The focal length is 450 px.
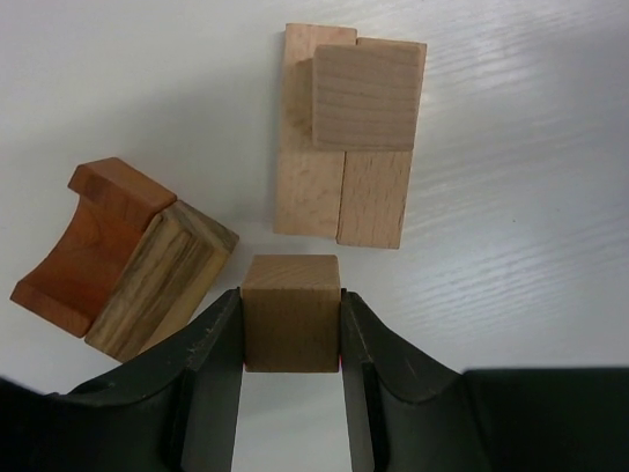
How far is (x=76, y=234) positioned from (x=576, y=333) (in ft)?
0.707

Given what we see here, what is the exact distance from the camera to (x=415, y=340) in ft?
0.654

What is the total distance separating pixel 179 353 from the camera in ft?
0.299

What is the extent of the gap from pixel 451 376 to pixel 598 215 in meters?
0.147

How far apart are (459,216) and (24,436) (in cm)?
17.1

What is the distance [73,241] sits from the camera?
0.579 ft

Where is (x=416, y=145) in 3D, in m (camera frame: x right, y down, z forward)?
(0.040, -0.035, 0.178)

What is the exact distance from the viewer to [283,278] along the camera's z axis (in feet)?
0.460

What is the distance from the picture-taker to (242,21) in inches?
6.55

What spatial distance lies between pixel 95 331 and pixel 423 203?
0.446 ft

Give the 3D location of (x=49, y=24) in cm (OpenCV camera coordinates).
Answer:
(-9.8, -7.8, 16.6)

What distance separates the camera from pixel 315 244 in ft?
0.616

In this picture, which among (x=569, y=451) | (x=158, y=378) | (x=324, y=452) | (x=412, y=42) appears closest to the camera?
(x=569, y=451)

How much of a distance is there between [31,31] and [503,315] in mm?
219

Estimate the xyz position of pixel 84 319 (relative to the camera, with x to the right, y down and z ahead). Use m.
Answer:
(-0.085, 0.031, 0.165)

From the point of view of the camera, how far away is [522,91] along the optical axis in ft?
0.568

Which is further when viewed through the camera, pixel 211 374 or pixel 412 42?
pixel 412 42

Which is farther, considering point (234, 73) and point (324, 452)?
point (324, 452)

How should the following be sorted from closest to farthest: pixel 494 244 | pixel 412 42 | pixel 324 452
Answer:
1. pixel 412 42
2. pixel 494 244
3. pixel 324 452

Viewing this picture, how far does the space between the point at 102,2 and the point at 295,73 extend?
76 mm

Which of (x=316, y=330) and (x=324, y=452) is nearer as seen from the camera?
(x=316, y=330)

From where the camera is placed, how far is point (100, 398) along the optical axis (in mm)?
62

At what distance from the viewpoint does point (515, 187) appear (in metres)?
0.182
